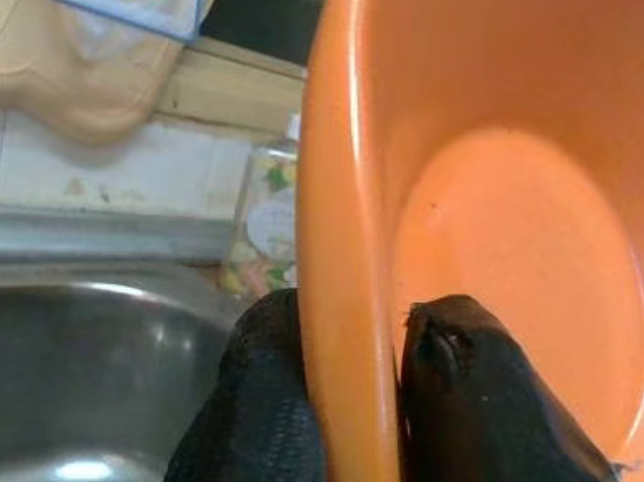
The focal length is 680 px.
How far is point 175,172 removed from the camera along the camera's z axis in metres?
0.578

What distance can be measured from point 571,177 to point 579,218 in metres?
0.010

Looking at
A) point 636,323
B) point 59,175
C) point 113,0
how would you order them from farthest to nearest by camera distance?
point 59,175, point 113,0, point 636,323

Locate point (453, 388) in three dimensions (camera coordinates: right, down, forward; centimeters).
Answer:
(1.3, 1.5, 6.7)

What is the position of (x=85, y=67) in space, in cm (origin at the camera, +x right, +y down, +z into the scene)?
(-16.7, -12.2, 47.5)

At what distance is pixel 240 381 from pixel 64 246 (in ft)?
1.483

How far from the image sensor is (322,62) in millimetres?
70

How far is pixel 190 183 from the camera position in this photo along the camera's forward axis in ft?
1.948

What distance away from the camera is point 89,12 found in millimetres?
428

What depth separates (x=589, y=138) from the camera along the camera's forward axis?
161 mm

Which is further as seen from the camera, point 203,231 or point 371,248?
point 203,231

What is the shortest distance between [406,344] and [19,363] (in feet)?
1.344

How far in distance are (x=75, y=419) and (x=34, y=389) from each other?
0.135ft

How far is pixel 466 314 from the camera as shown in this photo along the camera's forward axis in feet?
0.254

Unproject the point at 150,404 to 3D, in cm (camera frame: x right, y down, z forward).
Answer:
(-12.3, 11.7, 47.3)

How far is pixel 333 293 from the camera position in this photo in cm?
6.6

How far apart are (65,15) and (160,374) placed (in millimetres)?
252

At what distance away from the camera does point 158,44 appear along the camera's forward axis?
50.7cm

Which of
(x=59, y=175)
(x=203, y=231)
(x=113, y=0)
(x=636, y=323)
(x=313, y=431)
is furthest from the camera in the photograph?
(x=203, y=231)

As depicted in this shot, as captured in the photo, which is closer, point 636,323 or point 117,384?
point 636,323

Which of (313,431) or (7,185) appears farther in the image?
(7,185)

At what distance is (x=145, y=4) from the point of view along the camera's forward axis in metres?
0.466

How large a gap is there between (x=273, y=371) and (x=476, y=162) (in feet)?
0.281
